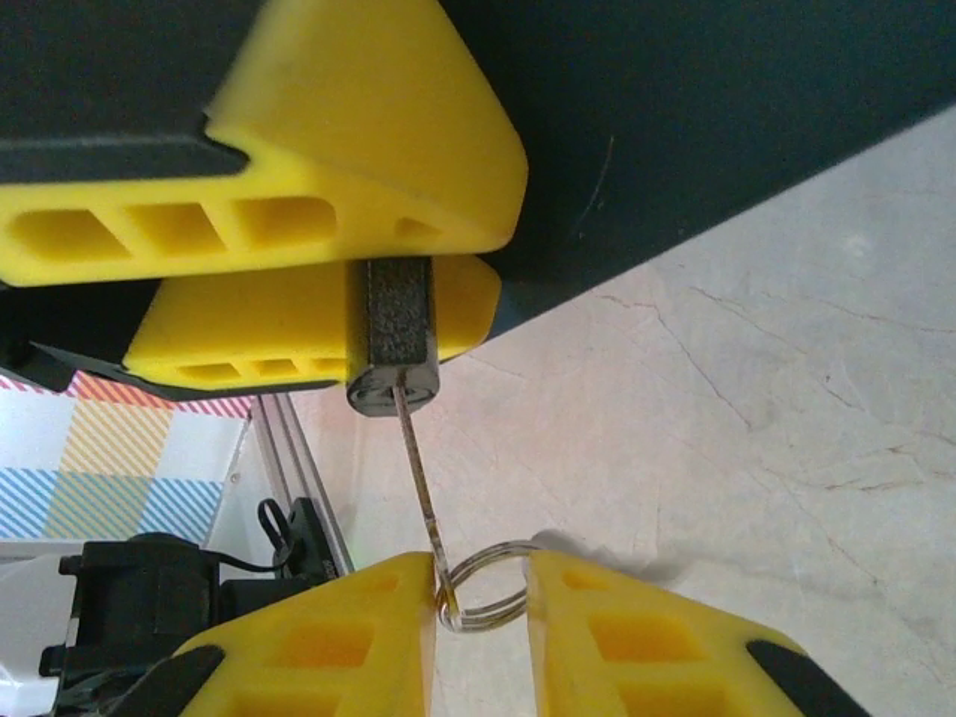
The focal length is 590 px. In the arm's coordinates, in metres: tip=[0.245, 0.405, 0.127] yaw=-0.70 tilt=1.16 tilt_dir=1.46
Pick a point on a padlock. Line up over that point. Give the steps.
Padlock: at (393, 336)
Going straight down, the gripper lands at: (816, 589)
Error right in the image ≈ 0.016 m, after correcting for the viewing angle (in raw pixels, the point is left of the landing spot)
Error up in the image ≈ 0.029 m
Image right, in the arm's axes = (cos(yaw), sin(yaw)) = (cos(-0.70), sin(-0.70)) = (0.765, -0.644)
Image up, in the arm's axes = (-sin(yaw), cos(yaw)) = (0.644, 0.765)
Move = error right * image right + error up * image up = 0.016 * (0.765, -0.644) + 0.029 * (0.644, 0.765) = (0.031, 0.012) m
New position = tip + move = (0.245, 0.405) + (0.031, 0.012) = (0.276, 0.417) m
Distance to move = sqrt(0.031^2 + 0.012^2) = 0.033 m
Lined up before the move (within 0.02 m)? 0.033 >= 0.02, so no
